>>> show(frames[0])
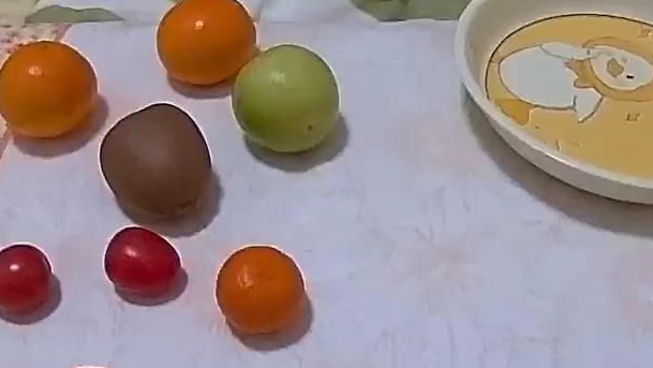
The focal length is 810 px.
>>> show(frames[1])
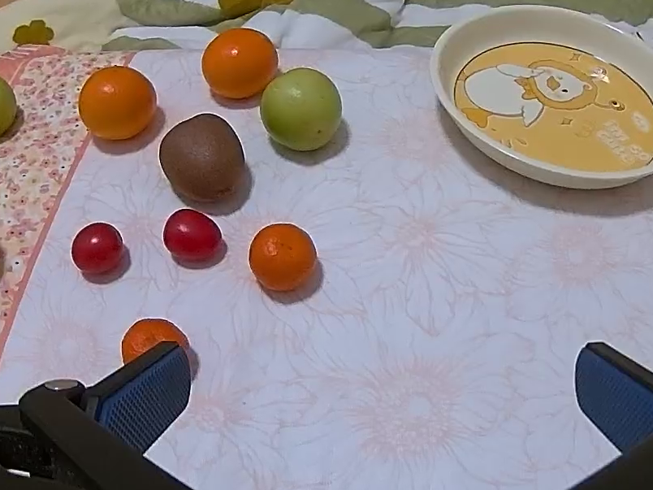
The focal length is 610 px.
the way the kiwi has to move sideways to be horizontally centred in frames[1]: right.
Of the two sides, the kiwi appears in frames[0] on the left.
